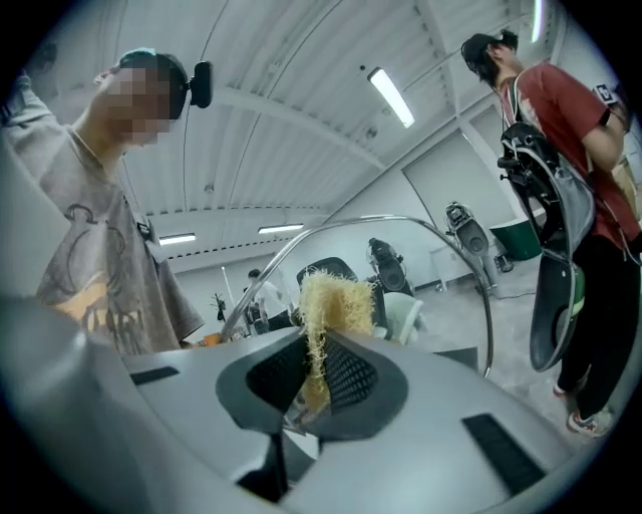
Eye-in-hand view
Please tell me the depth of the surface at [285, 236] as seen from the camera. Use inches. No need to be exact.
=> 202 inches
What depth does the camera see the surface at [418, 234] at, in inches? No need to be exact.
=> 112 inches
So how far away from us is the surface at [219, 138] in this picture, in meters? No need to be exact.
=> 1.25 meters
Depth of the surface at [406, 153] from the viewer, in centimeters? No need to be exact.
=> 254 centimeters
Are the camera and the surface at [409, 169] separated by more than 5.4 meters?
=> No
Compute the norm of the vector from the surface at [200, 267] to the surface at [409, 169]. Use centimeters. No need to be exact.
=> 583 centimeters
